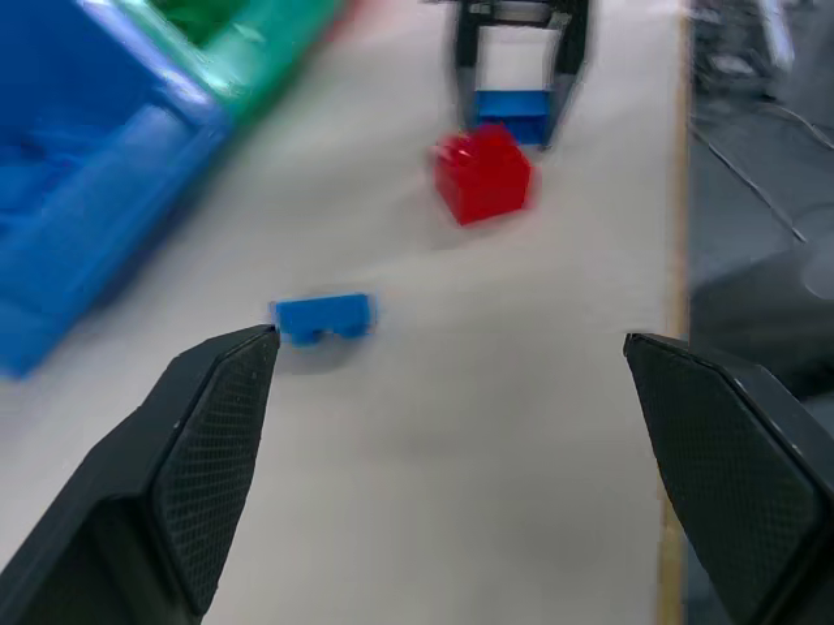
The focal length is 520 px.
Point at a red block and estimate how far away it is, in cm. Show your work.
Pixel: (482, 169)
Edge pixels: (436, 189), (526, 159)
Span in pixels = √((526 − 436)² + (189 − 159)²) = 95 px
Real span ≈ 4.0 cm
Distance = focal length × real span ÷ span in pixels = 520 × 4.0 ÷ 95 = 21.9 cm
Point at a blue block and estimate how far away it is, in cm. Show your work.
Pixel: (345, 315)
Edge pixels: (322, 297), (326, 333)
Span in pixels = √((326 − 322)² + (333 − 297)²) = 36 px
Real span ≈ 1.2 cm
Distance = focal length × real span ÷ span in pixels = 520 × 1.2 ÷ 36 = 17.3 cm
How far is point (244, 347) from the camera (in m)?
0.084
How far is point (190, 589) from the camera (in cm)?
6.3
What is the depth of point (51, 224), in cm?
15.7
